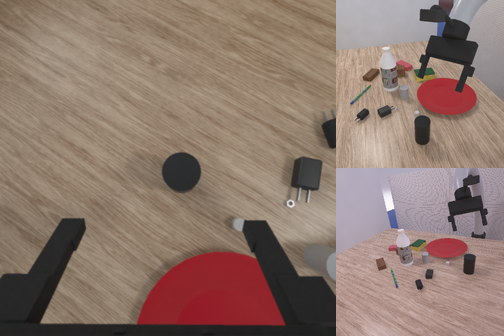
Between the cap located at (237, 223) and the plate located at (212, 293), how far is it, in millimetres? Reply in plain English. Approximately 103mm.
Between the cylinder located at (181, 172) and the charger located at (306, 175), how far is it, in millimetres? Reply in plain English. Approximately 181mm.
Between the nut located at (287, 203) and the plug located at (335, 131), how far is it, in millimetres? Reply in plain English. Approximately 122mm.
Between the surface at (48, 235) and the surface at (77, 277), how far is it, in millimetres? Reply in plain English. Approximately 78mm.
Between the surface at (312, 236) and the surface at (169, 119), how far is it, in millimetres? Reply in plain English. Approximately 273mm.
Between the surface at (43, 233) and the surface at (153, 281), how far is it, in millimetres? Reply in plain English. Approximately 184mm.
Please tell me the depth of the nut located at (287, 203) as seen from the camera. Give it in millimetres. Reply in plain English. Maybe 328mm.
